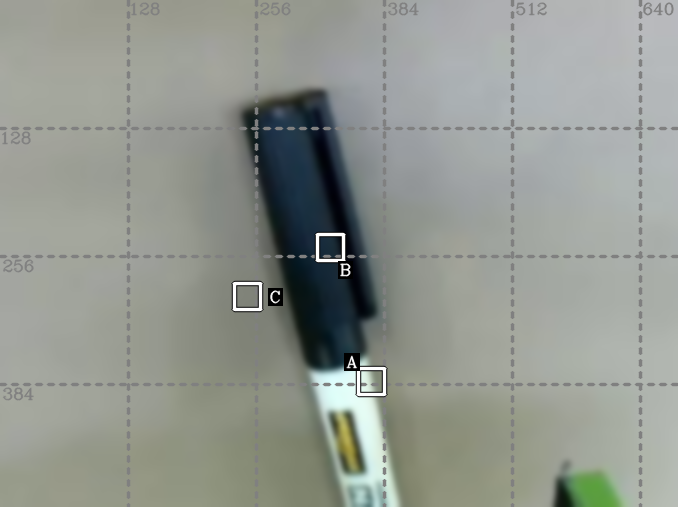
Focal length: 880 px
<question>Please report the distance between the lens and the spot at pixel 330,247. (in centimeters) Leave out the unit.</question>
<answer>16.4</answer>
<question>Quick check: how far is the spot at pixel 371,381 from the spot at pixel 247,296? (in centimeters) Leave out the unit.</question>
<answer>3.1</answer>
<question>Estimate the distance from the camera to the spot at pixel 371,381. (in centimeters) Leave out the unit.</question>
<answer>17.8</answer>
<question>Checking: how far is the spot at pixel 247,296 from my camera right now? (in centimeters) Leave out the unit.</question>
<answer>17.5</answer>
